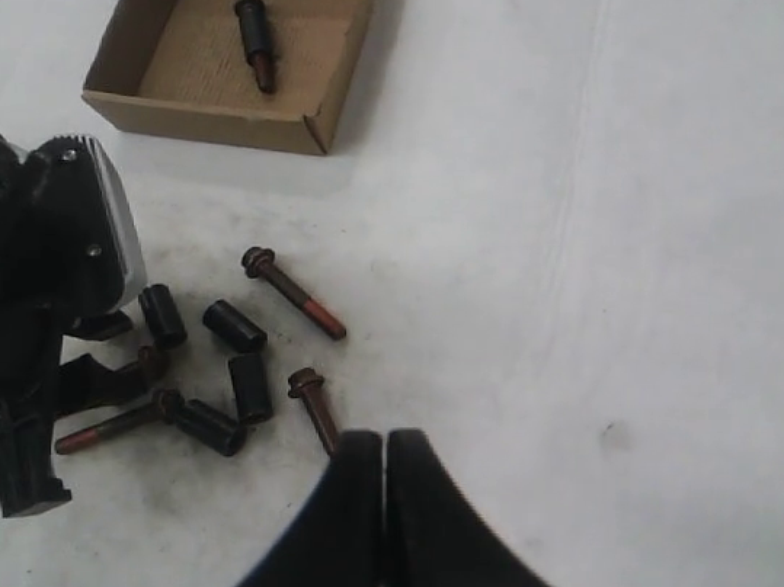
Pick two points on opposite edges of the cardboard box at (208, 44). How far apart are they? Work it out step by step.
Physical size ≈ 16.5 cm
Edge pixels: (105, 32), (357, 62)
Size in the image = sqrt((357 - 105)^2 + (62 - 32)^2) = 254 px
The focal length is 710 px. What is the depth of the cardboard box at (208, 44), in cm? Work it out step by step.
Depth = focal length * physical size / size in the image = 710 * 16.5 / 254 = 46.1 cm
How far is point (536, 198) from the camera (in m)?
0.396
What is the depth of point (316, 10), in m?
0.478
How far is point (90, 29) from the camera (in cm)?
51.8
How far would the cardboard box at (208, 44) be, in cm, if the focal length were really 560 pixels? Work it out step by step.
Depth = focal length * physical size / size in the image = 560 * 16.5 / 254 = 36.4 cm
